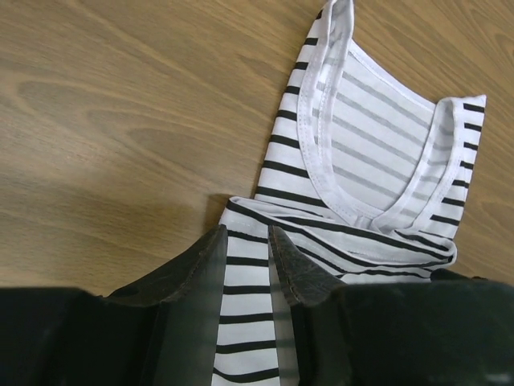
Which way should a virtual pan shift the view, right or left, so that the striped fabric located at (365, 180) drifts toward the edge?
Left.
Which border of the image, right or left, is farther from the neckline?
Left.
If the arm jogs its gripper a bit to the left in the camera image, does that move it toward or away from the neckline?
Away from.
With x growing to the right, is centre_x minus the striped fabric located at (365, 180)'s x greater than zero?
No.
